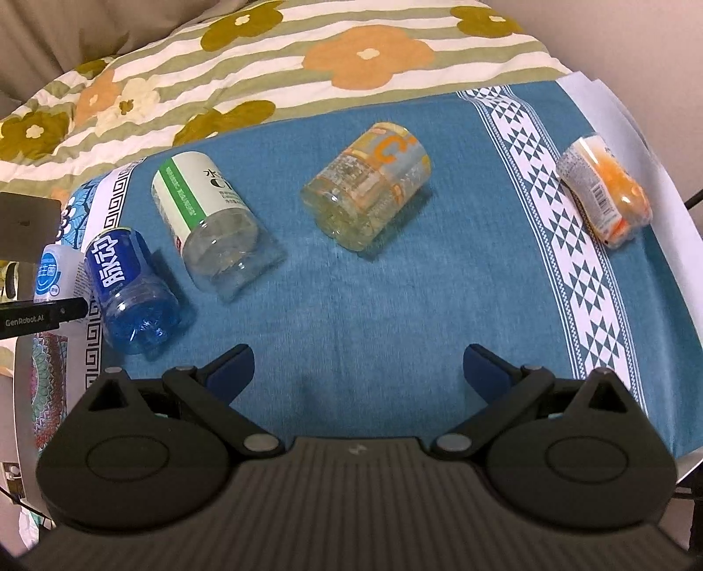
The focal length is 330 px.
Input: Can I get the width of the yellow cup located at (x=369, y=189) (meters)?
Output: Looks like 0.057 m.
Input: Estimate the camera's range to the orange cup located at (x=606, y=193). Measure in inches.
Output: Approximately 7.6 in.
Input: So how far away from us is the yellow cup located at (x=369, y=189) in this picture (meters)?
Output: The camera is 0.199 m from the yellow cup located at (x=369, y=189).
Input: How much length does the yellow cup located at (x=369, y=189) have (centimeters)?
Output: It comes to about 9.4 cm.
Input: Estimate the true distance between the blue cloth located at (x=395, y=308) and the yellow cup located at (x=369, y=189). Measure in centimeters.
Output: Estimated: 8.3 cm.
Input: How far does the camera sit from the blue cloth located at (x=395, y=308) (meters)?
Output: About 0.225 m.
